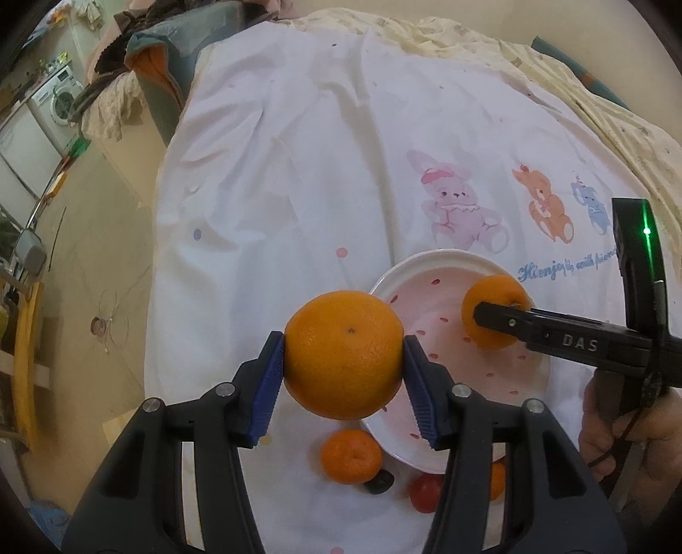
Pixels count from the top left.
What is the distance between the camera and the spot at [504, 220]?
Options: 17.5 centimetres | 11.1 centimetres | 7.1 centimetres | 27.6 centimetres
27.6 centimetres
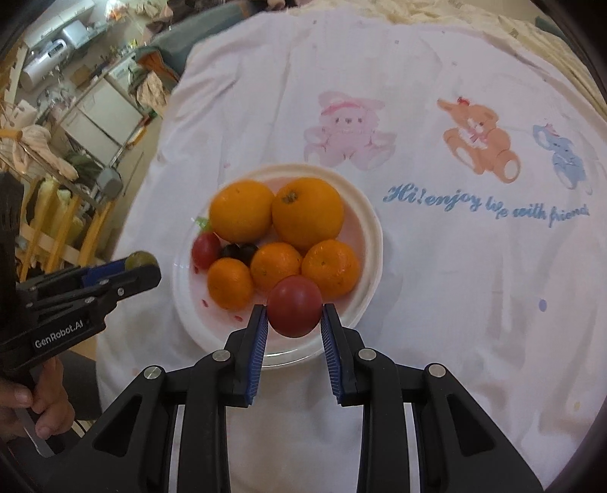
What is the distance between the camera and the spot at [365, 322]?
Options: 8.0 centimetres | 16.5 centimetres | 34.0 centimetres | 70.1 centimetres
16.5 centimetres
